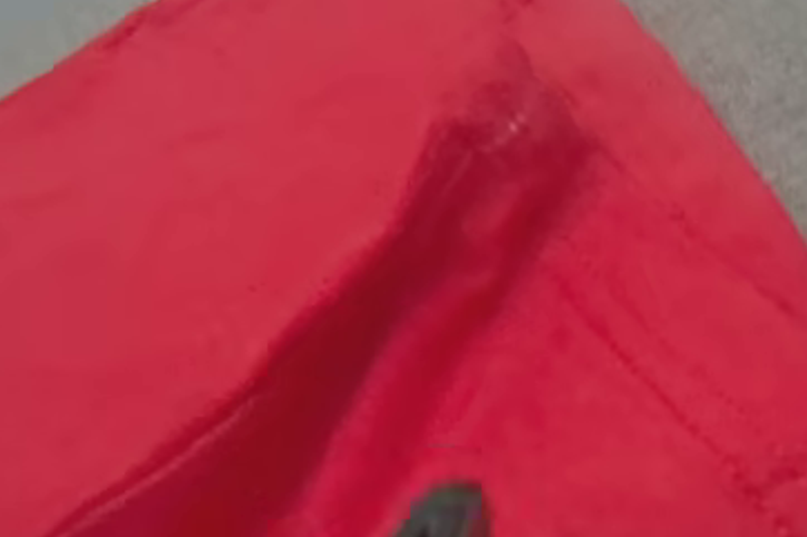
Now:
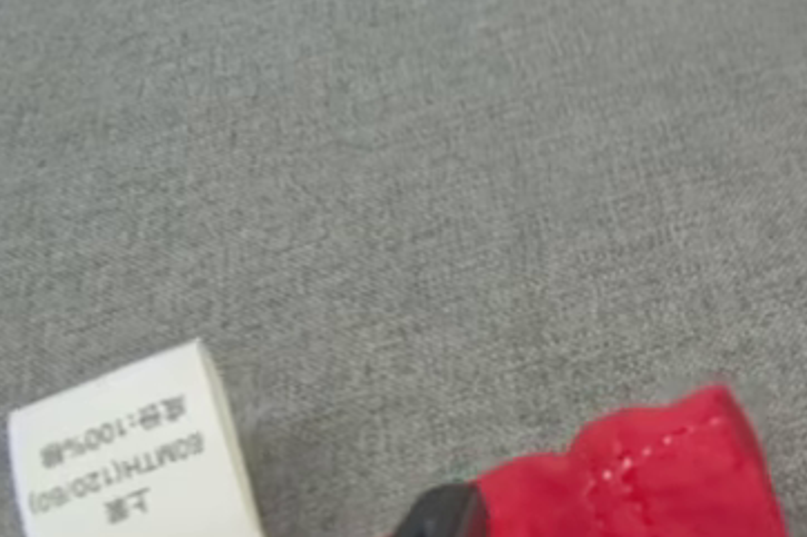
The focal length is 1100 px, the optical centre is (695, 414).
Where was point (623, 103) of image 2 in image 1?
out of view
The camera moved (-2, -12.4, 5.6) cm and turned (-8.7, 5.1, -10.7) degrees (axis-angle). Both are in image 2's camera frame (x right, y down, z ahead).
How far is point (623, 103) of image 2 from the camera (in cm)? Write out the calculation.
Same point in image 1: out of view, so can't triangulate
Depth by eye: about 16.8 cm
